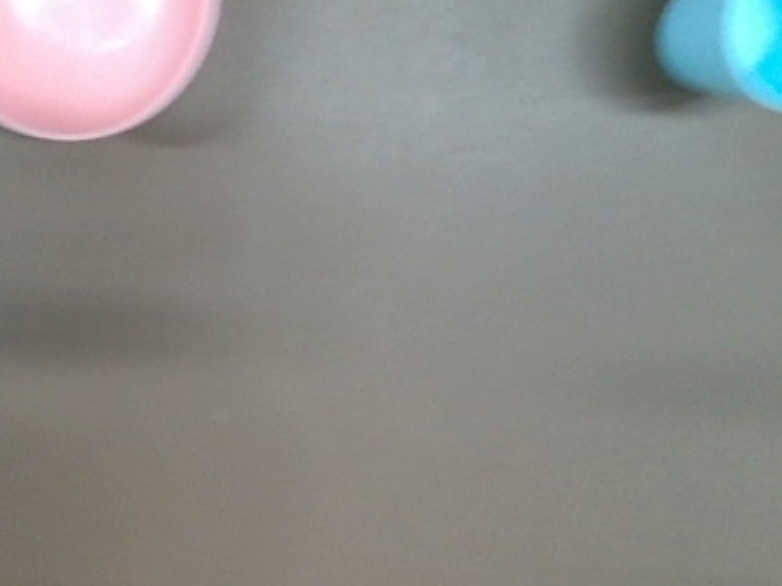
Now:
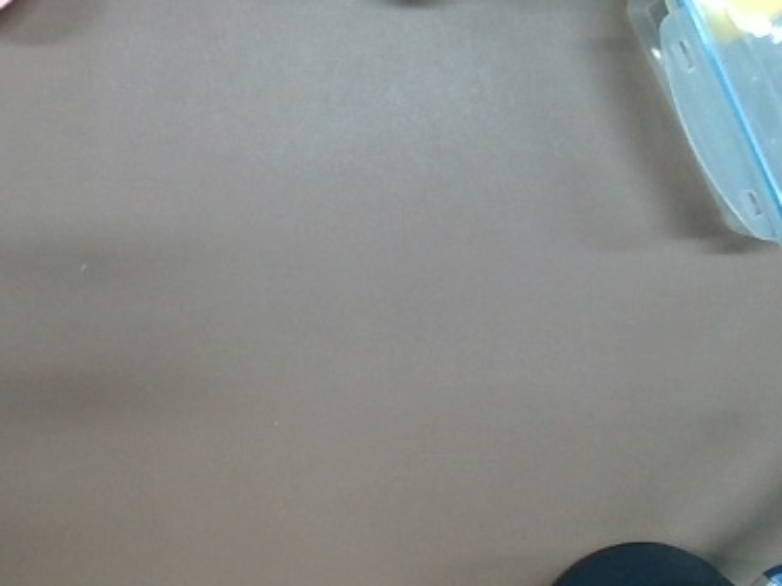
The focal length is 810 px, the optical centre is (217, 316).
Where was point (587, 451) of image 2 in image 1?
out of view
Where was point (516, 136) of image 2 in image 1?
out of view
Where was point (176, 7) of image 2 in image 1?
[358, 105]
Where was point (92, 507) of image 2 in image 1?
out of view
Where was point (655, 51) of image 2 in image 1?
out of view
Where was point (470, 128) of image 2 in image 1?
[727, 268]
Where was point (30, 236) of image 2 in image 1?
[156, 377]
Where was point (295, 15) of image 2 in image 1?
[512, 120]
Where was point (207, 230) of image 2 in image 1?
[377, 379]
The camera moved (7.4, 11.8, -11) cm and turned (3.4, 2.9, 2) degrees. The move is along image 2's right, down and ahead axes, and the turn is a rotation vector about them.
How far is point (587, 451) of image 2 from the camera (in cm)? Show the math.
Same point in image 1: out of view, so can't triangulate
Depth by eye ~ 59.0 cm
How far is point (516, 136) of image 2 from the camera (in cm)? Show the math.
Same point in image 1: out of view, so can't triangulate
Depth by eye ~ 54.3 cm
